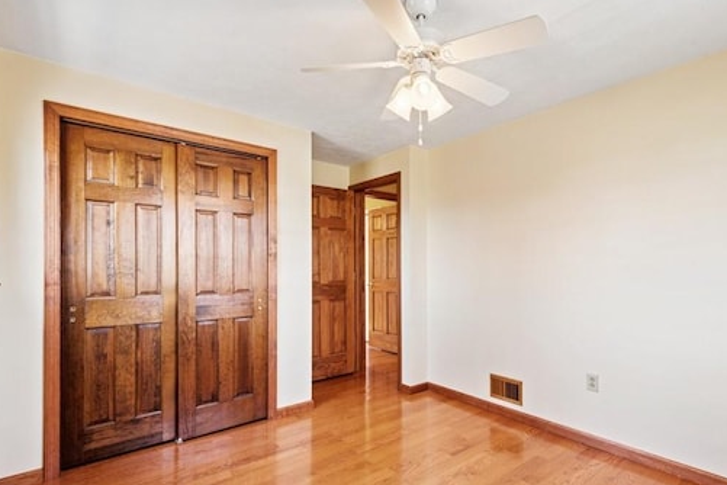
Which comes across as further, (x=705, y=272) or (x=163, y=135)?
(x=163, y=135)

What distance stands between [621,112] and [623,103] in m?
0.05

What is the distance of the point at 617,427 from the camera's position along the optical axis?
2423mm

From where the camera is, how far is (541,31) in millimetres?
1408

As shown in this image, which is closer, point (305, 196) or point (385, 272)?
point (305, 196)

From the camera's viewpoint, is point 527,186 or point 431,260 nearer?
point 527,186

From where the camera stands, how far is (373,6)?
4.57 ft

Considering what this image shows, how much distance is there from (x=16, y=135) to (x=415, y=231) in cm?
285

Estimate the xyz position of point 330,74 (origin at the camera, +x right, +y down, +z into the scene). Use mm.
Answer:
(-187, -975, 2427)

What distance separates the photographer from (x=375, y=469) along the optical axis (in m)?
2.30

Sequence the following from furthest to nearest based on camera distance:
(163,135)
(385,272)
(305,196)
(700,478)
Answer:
1. (385,272)
2. (305,196)
3. (163,135)
4. (700,478)

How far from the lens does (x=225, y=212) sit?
298 cm

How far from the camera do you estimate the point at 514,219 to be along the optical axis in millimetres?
3114

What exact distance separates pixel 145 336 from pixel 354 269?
232 cm

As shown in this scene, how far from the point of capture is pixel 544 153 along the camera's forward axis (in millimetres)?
2925

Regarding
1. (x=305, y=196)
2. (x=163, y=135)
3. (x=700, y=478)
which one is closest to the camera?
(x=700, y=478)

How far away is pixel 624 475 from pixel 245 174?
10.3 feet

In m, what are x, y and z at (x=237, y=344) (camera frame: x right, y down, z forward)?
(-0.92, 0.76, 3.00)

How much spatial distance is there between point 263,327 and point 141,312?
2.71 ft

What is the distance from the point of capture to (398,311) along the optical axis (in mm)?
3894

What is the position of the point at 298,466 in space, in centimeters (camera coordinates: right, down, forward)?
(-38, 134, 236)

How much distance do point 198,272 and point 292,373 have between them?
1.09m

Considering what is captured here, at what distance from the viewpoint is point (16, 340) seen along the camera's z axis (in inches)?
88.0
